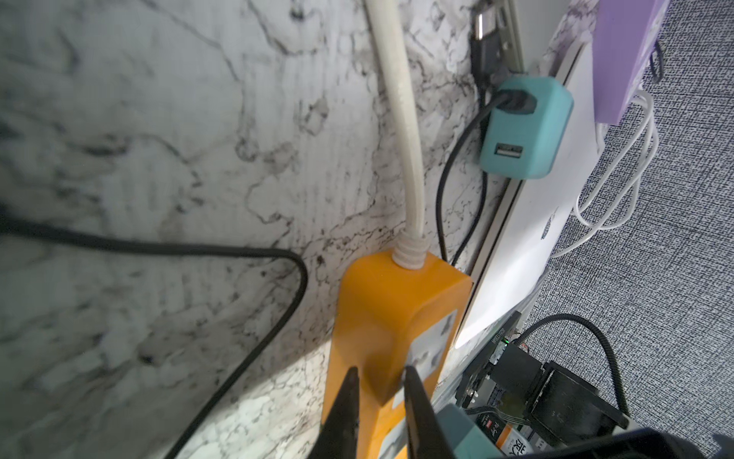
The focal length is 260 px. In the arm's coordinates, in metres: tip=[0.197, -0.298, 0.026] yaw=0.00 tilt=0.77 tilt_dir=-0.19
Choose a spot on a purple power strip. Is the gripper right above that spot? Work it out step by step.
Purple power strip: pixel (628, 20)
Going straight down, the gripper lands at: (374, 379)
Offset right in the picture ≈ 0.235 m
Offset up in the picture ≈ 0.108 m
Picture right, in the arm's axes = (cos(yaw), sin(yaw)) = (cos(0.00), sin(0.00)) = (1.000, 0.000)
Picture up, in the arm's axes = (-sin(yaw), cos(yaw)) = (0.000, 1.000)
Move = offset right · picture right + offset up · picture up = 0.235 · (1.000, 0.000) + 0.108 · (0.000, 1.000) = (0.235, 0.108) m
Target = tip + move = (0.197, -0.298) + (0.235, 0.108) = (0.432, -0.190) m
Distance to move = √(0.235² + 0.108²) = 0.259 m
Lined up (within 0.02 m)? 0.259 ≥ 0.02, so no
